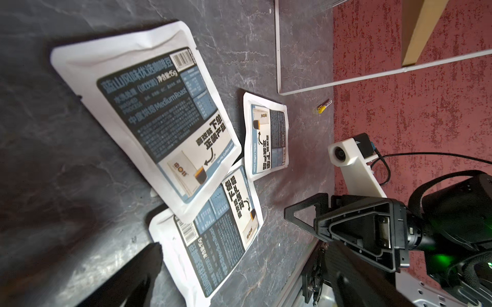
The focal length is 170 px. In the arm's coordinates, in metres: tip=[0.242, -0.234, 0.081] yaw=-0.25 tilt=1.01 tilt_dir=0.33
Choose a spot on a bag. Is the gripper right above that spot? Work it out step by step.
Bag: pixel (139, 76)
Where the gripper would land: (178, 223)
Error right in the image ≈ -0.029 m
Error up in the image ≈ 0.098 m
Image right, in the arm's axes = (cos(yaw), sin(yaw)) = (cos(-0.25), sin(-0.25)) = (0.969, -0.247)
Image up, in the arm's axes = (-sin(yaw), cos(yaw)) = (0.247, 0.969)
Move = error right × image right + error up × image up = -0.029 × (0.969, -0.247) + 0.098 × (0.247, 0.969) = (-0.004, 0.102) m
Target = tip + move = (0.242, -0.234) + (-0.004, 0.102) = (0.238, -0.132) m
Distance to move = √((-0.004)² + 0.102²) = 0.102 m
Lined up (within 0.02 m)? 0.102 ≥ 0.02, so no
